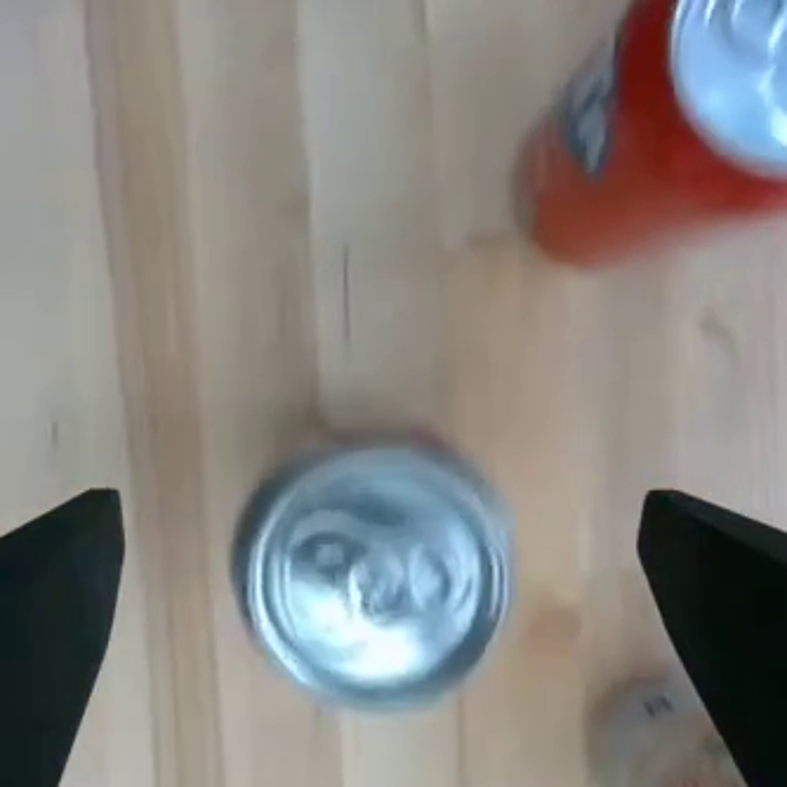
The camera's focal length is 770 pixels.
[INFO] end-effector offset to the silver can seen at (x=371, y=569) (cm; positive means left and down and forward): +0, +3, +4
